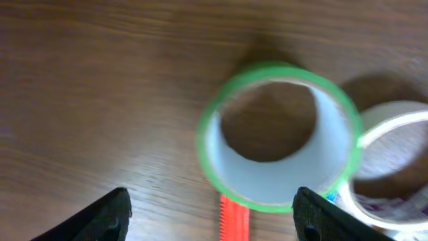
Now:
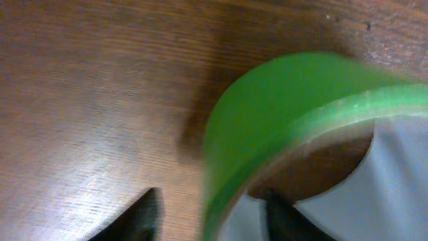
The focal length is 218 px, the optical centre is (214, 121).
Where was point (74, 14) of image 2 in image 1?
[136, 52]
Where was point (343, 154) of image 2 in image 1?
[299, 129]
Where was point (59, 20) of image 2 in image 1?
[129, 56]
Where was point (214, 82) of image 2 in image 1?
[209, 84]
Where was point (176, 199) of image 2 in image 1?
[191, 163]
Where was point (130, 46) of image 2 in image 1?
[163, 67]
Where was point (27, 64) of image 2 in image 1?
[112, 80]
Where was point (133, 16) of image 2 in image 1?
[164, 51]
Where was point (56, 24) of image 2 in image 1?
[127, 58]
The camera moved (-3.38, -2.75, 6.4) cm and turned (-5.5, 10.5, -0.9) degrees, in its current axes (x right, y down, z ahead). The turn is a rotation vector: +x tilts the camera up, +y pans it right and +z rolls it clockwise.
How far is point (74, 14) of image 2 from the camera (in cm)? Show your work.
In image 1: (136, 52)
Lens distortion: small
Corrected for the turn = (136, 52) rotated by (5.5, -10.5, 0.9) degrees = (84, 19)
Shift in x = 84 - 74 = 10 px
Pixels from centre = 84 - 214 = -130 px
Depth = (focal length * move right - pixels from centre * move ahead) / shift = (218 * (-3.38) - (-130) * 6.4) / 10 = (-736.84 - (-832)) / 10 = 95.16 / 10 = 9.5 cm
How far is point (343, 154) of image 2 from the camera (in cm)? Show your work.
In image 1: (299, 129)
Lens distortion: small
Corrected for the turn = (299, 129) rotated by (5.5, -10.5, 0.9) degrees = (256, 109)
Shift in x = 256 - 343 = -87 px
Pixels from centre = 256 - 214 = 42 px
Depth = (focal length * move right - pixels from centre * move ahead) / shift = (218 * (-3.38) - 42 * 6.4) / (-87) = (-736.84 - 268.8) / (-87) = -1005.64 / (-87) = 11.6 cm
